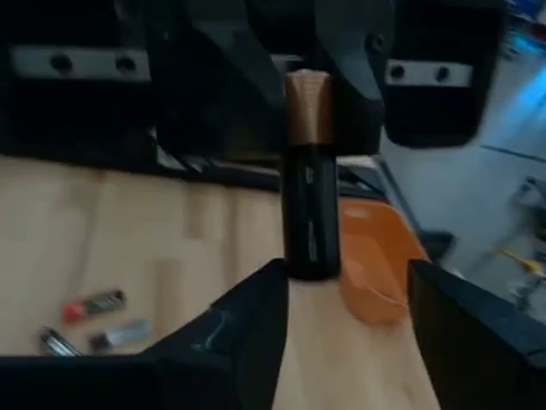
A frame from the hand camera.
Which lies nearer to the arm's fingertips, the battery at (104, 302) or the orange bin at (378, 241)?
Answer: The battery
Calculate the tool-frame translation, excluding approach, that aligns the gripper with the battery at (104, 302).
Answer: Left by 192 mm, down by 142 mm
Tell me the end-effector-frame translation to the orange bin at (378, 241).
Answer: Right by 88 mm, down by 179 mm, forward by 402 mm
